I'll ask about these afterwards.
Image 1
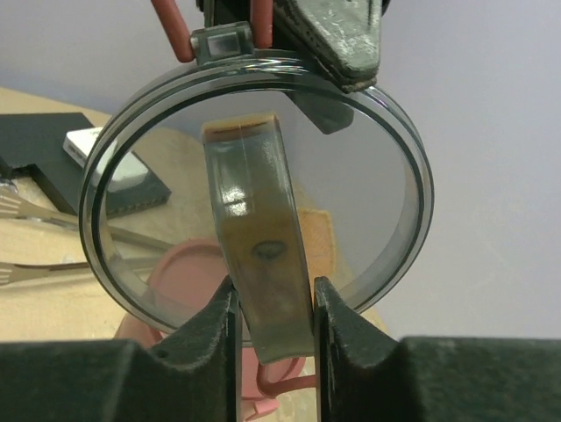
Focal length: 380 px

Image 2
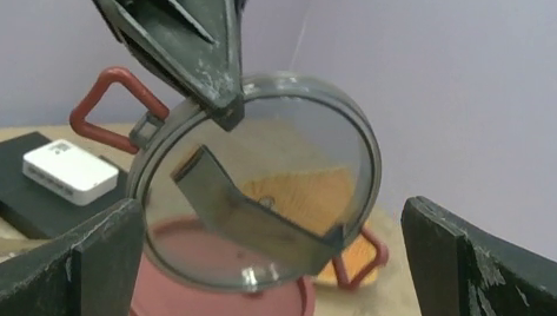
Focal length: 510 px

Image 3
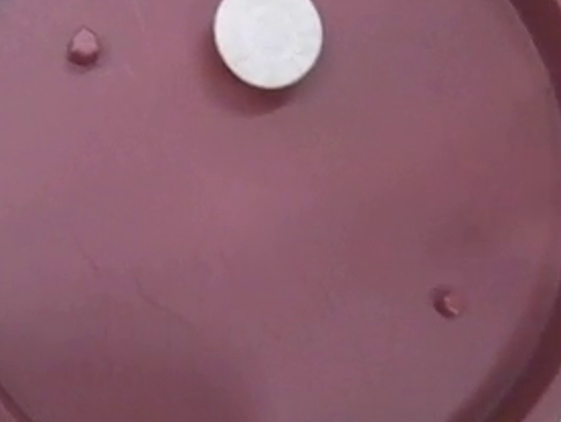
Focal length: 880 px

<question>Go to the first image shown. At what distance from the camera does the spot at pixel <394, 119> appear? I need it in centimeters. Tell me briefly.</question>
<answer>Estimated at 13.2cm.</answer>
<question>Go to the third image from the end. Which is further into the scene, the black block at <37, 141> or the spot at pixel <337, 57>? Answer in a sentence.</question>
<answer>That's the black block at <37, 141>.</answer>
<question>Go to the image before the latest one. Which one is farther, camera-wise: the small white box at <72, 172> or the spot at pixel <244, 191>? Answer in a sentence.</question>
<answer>I'd go with the small white box at <72, 172>.</answer>
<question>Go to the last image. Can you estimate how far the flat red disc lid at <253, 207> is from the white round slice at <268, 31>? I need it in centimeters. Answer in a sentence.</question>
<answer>It's about 3.4cm.</answer>
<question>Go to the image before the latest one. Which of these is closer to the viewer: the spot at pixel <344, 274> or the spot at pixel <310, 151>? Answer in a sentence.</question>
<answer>The closer one is the spot at pixel <310, 151>.</answer>
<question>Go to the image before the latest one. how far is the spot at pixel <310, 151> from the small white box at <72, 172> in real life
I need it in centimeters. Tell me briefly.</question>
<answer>~46.6cm</answer>
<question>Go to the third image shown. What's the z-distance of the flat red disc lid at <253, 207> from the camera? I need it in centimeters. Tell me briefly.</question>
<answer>Maybe 17.5cm.</answer>
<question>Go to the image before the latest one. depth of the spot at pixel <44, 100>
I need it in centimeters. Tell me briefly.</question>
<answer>Depth: 78.2cm.</answer>
